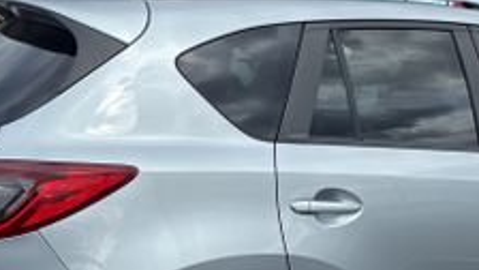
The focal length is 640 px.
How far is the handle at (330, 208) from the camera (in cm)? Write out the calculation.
Edge pixels: (290, 207), (361, 207)
Real size ≈ 19.8 cm
Apparent size = 361 − 290 = 71 px
Depth = focal length × real size ÷ apparent size = 640 × 19.8 ÷ 71 = 178.5 cm
